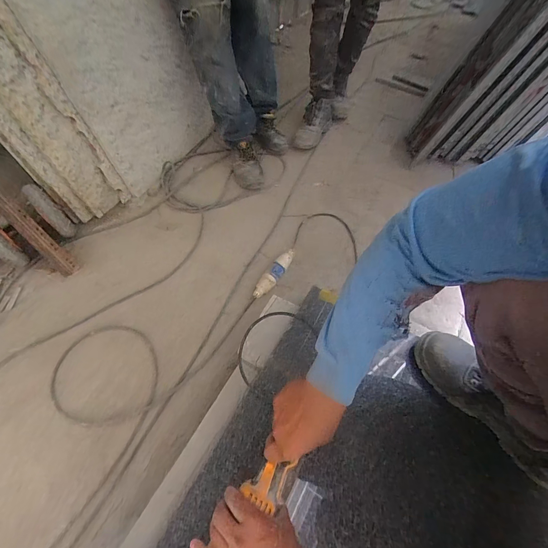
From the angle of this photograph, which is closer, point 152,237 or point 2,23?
point 2,23

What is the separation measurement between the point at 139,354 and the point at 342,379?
0.642m

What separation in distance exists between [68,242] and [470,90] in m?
1.475

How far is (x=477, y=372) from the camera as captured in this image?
1.730ft

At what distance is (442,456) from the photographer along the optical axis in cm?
52.1

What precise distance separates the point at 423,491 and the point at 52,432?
823 mm

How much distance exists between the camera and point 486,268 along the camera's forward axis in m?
0.258

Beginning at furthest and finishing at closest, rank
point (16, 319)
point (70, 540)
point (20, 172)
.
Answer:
point (20, 172) → point (16, 319) → point (70, 540)

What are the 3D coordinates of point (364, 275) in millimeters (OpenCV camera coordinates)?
(110, 2, 354)

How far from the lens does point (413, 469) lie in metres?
0.509

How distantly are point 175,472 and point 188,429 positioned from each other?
0.179 m

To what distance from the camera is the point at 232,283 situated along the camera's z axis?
957mm

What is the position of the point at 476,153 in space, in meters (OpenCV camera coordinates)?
(0.856, -0.511, 1.233)

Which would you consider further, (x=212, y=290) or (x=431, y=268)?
(x=212, y=290)

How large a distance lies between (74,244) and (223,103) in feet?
2.370

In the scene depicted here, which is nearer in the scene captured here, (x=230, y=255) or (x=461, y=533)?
(x=461, y=533)

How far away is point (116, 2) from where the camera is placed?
2.786 ft

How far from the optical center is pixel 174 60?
42.36 inches

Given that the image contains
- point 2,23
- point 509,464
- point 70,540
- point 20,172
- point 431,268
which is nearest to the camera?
point 431,268

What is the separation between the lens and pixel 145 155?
1110 millimetres

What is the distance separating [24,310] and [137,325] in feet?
1.176

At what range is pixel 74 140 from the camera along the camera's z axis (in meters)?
0.906

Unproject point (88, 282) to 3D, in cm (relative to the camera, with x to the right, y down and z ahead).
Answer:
(-60.2, 2.9, 94.7)
